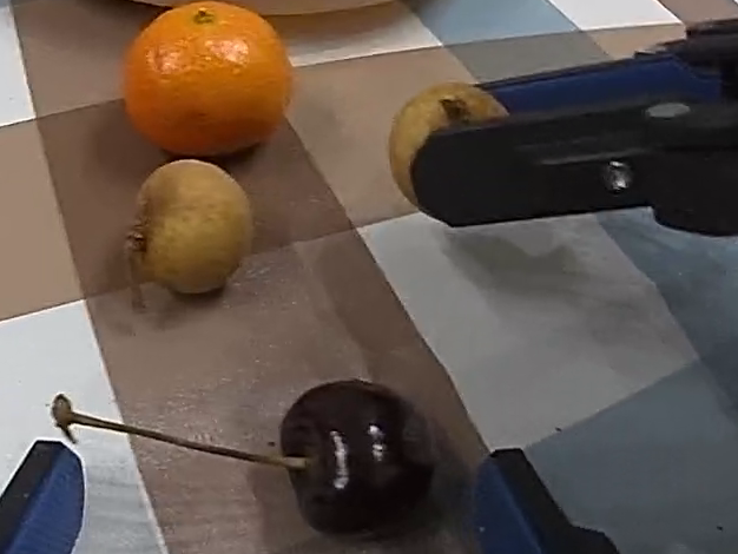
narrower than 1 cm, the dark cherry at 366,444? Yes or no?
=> no
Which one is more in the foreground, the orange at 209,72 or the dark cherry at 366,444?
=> dark cherry
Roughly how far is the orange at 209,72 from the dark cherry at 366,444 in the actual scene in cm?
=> 9.0
